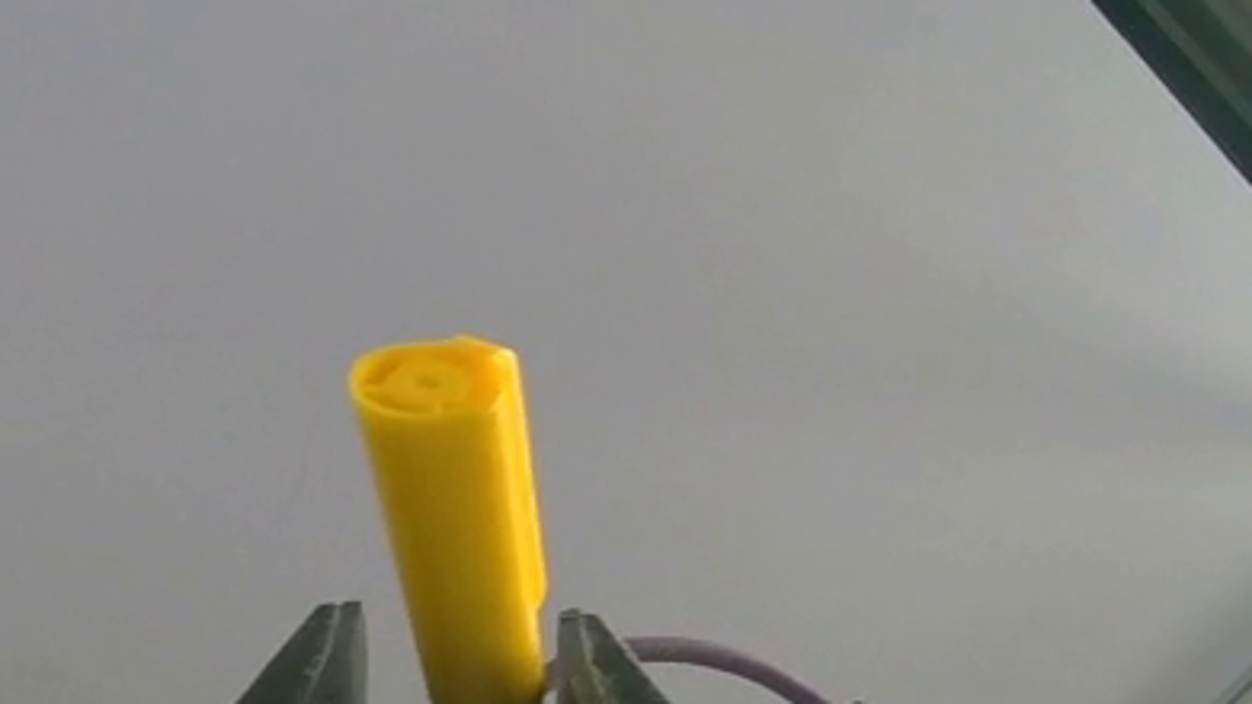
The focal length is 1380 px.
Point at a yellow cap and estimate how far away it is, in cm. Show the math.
Location: (437, 401)
Endpoints: (396, 551), (538, 530)
Apparent span = √((538 − 396)² + (551 − 530)²) = 144 px
True span ≈ 1.2 cm
Distance = focal length × true span / apparent span = 1380 × 1.2 / 144 = 11.5 cm
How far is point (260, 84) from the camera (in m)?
0.80
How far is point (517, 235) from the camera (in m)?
0.81
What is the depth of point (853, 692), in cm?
82.5
